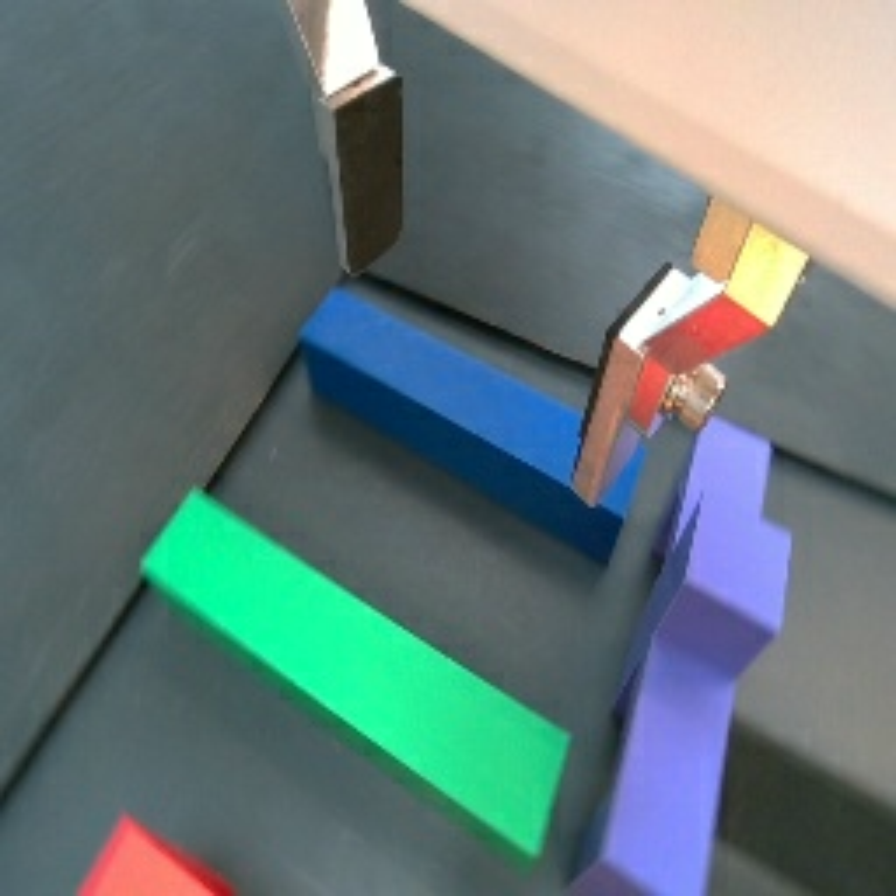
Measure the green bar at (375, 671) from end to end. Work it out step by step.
Actual size ≈ 19.8 cm
Endpoints: (169, 522), (552, 798)
Size in the image = √((552 − 169)² + (798 − 522)²) = 472 px
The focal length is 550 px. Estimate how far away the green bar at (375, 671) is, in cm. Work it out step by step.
Distance = focal length × actual size ÷ size in the image = 550 × 19.8 ÷ 472 = 23.1 cm
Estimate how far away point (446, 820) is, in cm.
23.7
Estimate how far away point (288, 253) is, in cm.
36.5
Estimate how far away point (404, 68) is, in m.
0.373
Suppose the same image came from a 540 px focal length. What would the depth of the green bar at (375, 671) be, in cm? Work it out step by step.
Distance = focal length × actual size ÷ size in the image = 540 × 19.8 ÷ 472 = 22.7 cm
